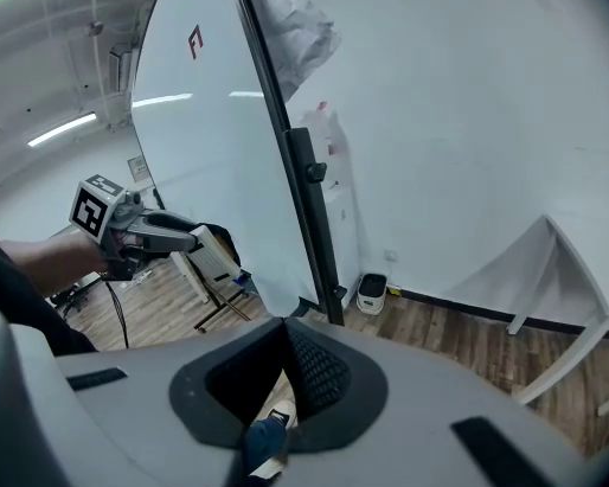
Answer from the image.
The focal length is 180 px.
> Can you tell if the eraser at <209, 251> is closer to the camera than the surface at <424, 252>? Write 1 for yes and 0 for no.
1
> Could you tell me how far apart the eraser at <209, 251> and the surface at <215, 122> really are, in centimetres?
24.2 cm
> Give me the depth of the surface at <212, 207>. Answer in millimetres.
452 mm
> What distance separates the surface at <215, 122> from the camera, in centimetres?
26.6 cm
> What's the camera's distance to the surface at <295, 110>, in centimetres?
99.4 cm
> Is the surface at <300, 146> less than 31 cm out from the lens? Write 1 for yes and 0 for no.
1
